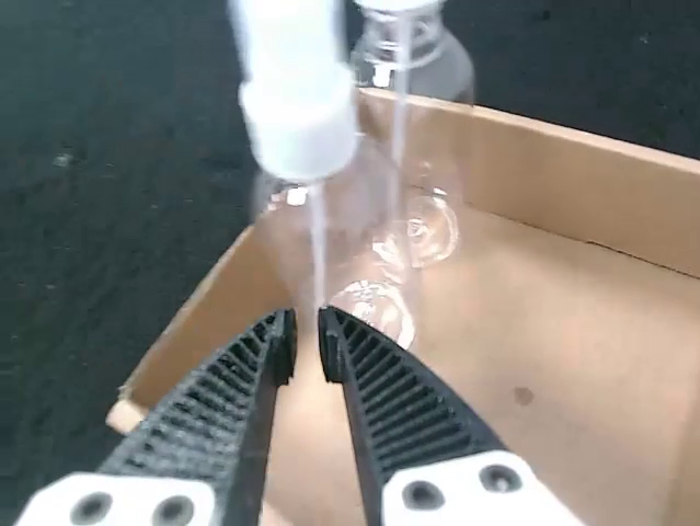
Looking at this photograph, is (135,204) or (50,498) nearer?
(50,498)

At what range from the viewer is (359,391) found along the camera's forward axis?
101mm

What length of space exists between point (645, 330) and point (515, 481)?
12.9 cm

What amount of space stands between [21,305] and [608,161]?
0.841 ft

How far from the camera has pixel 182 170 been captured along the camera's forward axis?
26.6cm

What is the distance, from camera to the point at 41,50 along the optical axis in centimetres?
36.2

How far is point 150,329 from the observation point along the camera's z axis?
21.5 centimetres

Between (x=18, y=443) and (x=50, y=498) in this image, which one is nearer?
(x=50, y=498)

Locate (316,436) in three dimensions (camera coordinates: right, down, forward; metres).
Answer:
(-0.012, 0.063, 0.181)

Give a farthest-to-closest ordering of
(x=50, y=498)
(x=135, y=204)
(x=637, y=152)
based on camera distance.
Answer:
(x=135, y=204) > (x=637, y=152) > (x=50, y=498)

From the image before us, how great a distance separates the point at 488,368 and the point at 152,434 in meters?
0.127

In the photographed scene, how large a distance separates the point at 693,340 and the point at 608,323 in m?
0.027

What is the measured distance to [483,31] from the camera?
11.14 inches

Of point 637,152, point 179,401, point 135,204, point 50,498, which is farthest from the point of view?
point 135,204

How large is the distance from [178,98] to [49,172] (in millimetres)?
85

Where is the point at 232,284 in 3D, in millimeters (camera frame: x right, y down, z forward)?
(-41, 7, 173)

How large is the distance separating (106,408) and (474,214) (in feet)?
0.567

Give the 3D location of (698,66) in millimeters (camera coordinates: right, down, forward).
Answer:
(170, -96, 242)

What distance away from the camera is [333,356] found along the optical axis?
12.0 centimetres

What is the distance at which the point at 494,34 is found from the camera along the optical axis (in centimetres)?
28.0

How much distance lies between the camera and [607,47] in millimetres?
260

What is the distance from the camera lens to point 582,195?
0.182 meters
